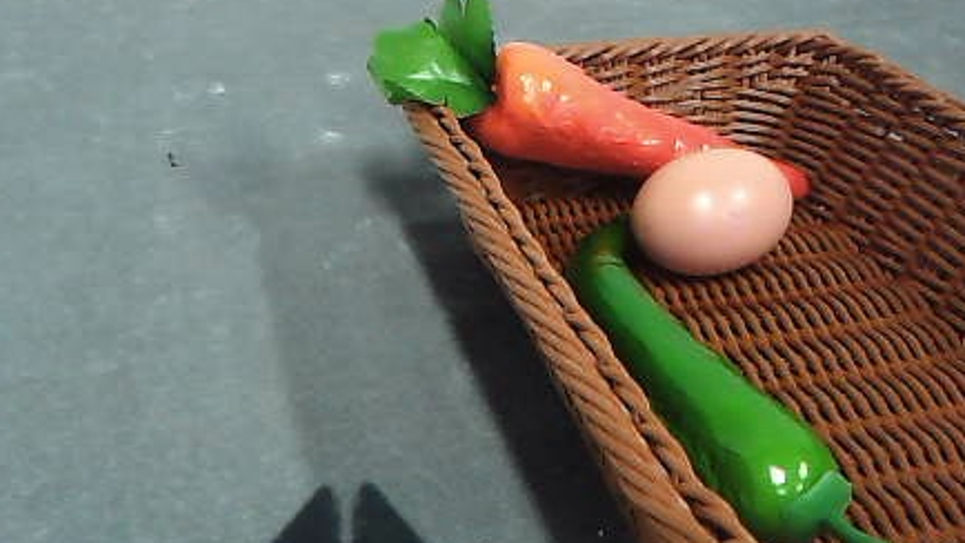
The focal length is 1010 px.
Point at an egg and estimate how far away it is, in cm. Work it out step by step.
Location: (710, 212)
Endpoints: (696, 152), (726, 271)
Size in pixels = sqrt((726 - 696)^2 + (271 - 152)^2) = 123 px
Real size: about 4.4 cm
Distance from the camera = focal length * real size / size in pixels = 1010 * 4.4 / 123 = 36.1 cm
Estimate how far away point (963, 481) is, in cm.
29.1
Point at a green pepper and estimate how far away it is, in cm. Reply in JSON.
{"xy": [768, 463], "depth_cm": 25.6}
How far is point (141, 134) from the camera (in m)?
0.52
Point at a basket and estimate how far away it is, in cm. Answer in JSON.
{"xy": [888, 323], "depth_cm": 35.6}
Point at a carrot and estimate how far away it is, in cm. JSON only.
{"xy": [532, 103], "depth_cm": 37.6}
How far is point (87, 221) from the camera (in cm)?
44.4
